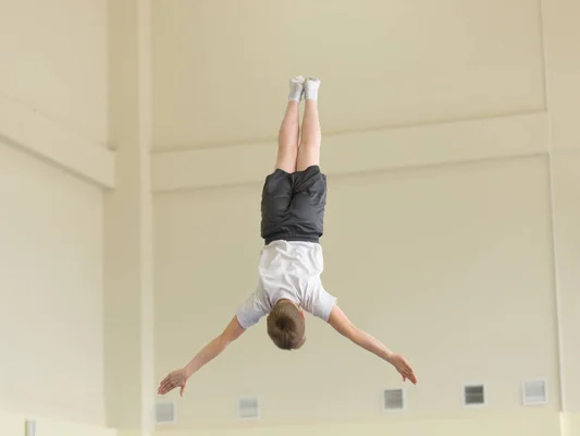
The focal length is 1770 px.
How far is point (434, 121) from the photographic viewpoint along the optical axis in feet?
52.3

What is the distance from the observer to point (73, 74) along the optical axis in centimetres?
1611

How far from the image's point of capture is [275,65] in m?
16.7

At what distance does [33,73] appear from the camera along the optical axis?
49.4ft

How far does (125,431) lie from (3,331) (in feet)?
8.42

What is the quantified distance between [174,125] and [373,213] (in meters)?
2.39

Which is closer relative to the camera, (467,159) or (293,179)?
(293,179)

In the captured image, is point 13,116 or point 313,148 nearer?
point 313,148

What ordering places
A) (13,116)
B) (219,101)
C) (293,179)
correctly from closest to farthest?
(293,179)
(13,116)
(219,101)

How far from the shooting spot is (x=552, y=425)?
14628 millimetres

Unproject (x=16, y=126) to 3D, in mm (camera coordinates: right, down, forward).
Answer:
(-2196, -731, 14240)

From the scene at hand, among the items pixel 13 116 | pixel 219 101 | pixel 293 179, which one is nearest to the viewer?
pixel 293 179

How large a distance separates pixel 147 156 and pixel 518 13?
378 centimetres

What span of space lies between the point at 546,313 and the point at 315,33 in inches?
140

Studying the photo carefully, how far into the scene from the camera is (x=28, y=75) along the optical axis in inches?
588

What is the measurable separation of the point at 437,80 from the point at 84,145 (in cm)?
324

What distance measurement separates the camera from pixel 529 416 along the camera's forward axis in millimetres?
14759

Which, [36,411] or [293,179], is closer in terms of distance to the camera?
[293,179]

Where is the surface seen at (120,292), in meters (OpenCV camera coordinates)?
(-1.58, 0.69, 16.44)

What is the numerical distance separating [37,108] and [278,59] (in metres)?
2.63

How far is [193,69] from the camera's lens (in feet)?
56.1

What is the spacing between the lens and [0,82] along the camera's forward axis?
46.6 ft

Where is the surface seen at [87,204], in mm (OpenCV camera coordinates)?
(-1865, -125, 16319)
